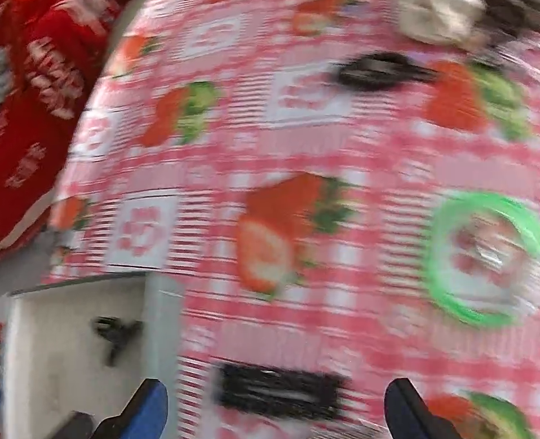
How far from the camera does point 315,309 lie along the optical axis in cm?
19.5

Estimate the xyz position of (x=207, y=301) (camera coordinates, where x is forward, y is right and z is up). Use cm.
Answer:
(22.5, -4.2, -5.4)

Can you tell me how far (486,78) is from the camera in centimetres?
21.8

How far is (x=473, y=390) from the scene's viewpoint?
0.475ft

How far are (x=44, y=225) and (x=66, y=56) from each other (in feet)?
2.386

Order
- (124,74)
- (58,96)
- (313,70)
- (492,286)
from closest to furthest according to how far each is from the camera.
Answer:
(492,286)
(313,70)
(124,74)
(58,96)

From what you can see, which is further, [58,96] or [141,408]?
[58,96]

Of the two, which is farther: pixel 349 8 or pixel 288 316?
pixel 349 8

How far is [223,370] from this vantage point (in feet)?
0.645

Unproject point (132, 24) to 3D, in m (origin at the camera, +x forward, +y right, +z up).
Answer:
(0.415, -0.191, 0.290)

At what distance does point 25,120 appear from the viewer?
0.841m

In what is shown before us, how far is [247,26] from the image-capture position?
1.134 ft

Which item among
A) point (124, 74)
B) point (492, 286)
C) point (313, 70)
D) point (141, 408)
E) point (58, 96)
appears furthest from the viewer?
point (58, 96)

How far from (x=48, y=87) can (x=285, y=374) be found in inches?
37.14

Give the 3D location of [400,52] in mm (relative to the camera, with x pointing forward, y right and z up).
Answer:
(254, 106, 145)

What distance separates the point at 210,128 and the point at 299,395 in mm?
221

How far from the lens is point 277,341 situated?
0.196m

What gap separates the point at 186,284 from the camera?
23.7 centimetres

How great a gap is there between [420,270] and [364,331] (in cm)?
4.8

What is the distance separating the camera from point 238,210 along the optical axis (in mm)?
244

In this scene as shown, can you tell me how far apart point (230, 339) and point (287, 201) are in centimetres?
9.8

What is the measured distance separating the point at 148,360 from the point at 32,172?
1090 millimetres

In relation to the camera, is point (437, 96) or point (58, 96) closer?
point (437, 96)
